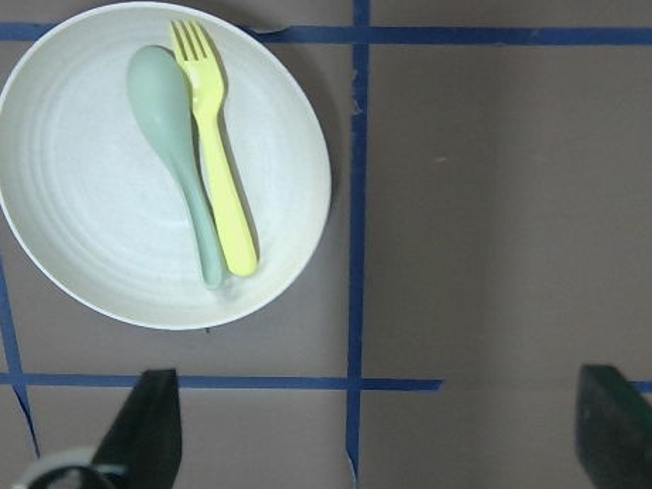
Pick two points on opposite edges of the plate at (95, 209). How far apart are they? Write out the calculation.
Real size: about 19.9 cm
Opposite edges: (160, 3), (160, 328)
Size in the image = 328 - 3 = 325 px
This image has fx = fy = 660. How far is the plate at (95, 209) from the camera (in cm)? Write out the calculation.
Depth = focal length * real size / size in the image = 660 * 19.9 / 325 = 40.4 cm
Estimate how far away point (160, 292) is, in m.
0.435
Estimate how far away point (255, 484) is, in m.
0.504
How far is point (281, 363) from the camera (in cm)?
46.6
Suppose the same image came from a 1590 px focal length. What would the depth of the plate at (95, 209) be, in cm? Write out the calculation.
Depth = focal length * real size / size in the image = 1590 * 19.9 / 325 = 97.4 cm
